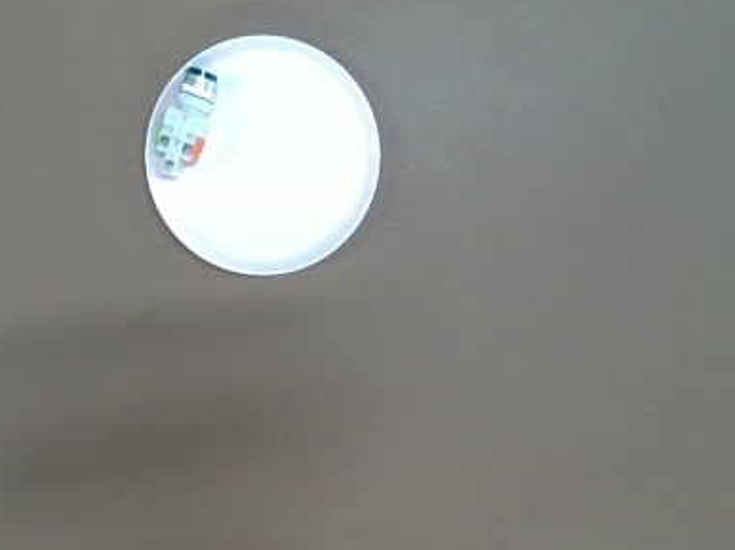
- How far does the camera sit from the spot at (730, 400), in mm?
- 651 mm
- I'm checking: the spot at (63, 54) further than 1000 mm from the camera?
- no
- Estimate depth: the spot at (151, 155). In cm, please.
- 57.0 cm
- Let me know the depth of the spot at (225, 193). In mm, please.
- 595 mm
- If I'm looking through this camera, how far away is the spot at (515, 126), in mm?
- 611 mm
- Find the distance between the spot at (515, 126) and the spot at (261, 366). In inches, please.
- 11.1 in
